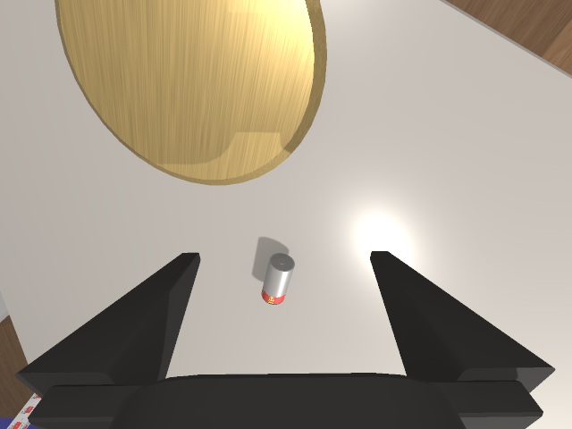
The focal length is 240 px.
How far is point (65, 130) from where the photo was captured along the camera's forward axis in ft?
0.592

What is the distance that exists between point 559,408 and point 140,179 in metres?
0.790

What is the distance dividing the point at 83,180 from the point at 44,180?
34 mm

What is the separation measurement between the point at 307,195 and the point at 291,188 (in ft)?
0.050

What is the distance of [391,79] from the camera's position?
0.161m

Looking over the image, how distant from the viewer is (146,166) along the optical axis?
19.5 centimetres

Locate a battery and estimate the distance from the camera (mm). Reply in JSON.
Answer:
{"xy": [277, 278], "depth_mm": 227}

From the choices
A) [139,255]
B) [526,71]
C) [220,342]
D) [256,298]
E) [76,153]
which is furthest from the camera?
[220,342]

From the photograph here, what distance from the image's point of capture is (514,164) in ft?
0.630

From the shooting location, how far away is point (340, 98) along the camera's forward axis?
0.550 feet

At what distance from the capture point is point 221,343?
33.4 centimetres

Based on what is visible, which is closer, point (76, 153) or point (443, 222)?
point (76, 153)

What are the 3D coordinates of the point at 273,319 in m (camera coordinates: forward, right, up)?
(0.304, -0.017, -0.135)

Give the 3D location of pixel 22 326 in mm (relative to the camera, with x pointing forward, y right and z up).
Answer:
(316, -352, -150)

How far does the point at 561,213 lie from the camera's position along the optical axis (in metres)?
0.217

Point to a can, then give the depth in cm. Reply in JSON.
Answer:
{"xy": [200, 79], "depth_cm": 6.6}

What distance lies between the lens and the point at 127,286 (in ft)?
0.894

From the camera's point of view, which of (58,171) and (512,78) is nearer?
(512,78)
